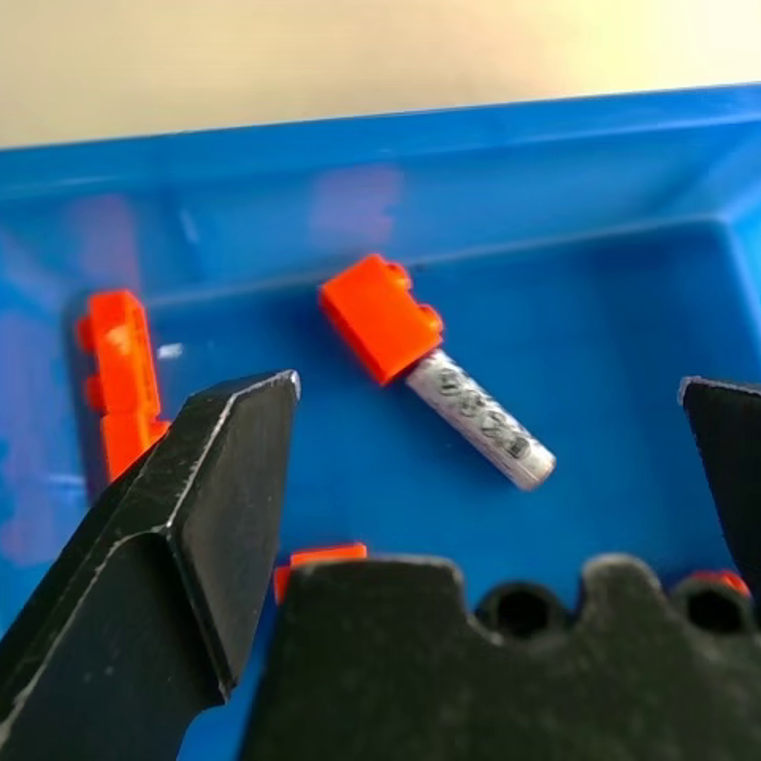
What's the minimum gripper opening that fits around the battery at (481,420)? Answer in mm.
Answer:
13 mm.
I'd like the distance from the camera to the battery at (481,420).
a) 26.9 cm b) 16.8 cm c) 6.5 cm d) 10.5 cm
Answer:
b
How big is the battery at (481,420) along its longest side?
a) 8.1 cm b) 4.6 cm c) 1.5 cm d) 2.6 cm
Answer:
b
